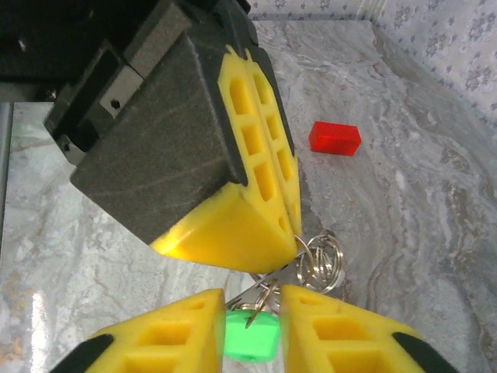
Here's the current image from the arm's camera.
[request] What 3D move in camera directions (left/right, up/down, forward/back) takes the green key at x=254, y=343 to the position of the red block at x=328, y=137? I need it in inches. Count left and up and forward as positive.
[reply] [-3.9, 4.7, 10.9]
[request] Is the 1 inch finger gap wide enough to fit the red block at x=328, y=137? Write 1 for yes and 0 for no.
[reply] 0
